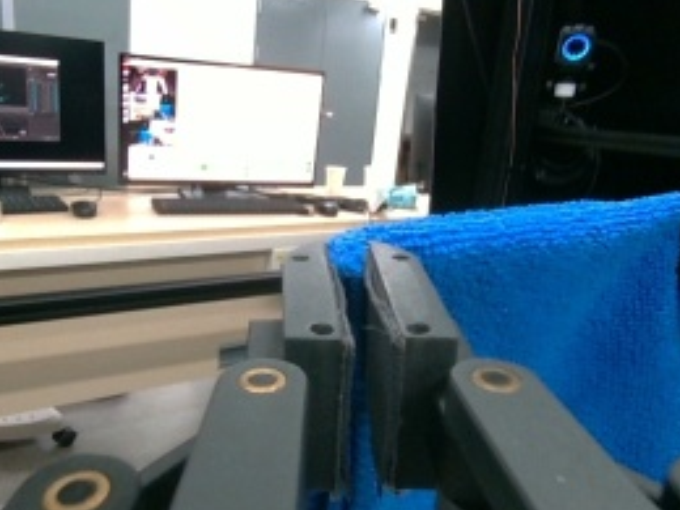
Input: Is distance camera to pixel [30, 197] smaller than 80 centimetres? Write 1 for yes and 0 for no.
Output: 0
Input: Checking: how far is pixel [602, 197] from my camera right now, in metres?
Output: The camera is 1.383 metres from pixel [602, 197].
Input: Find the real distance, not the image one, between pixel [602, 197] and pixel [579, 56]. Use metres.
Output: Straight line: 0.326 metres.
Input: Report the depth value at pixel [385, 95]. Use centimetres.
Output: Roughly 571.8 centimetres from the viewpoint.
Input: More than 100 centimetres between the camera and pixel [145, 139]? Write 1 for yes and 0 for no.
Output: 1
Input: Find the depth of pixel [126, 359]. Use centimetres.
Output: Roughly 134.6 centimetres from the viewpoint.
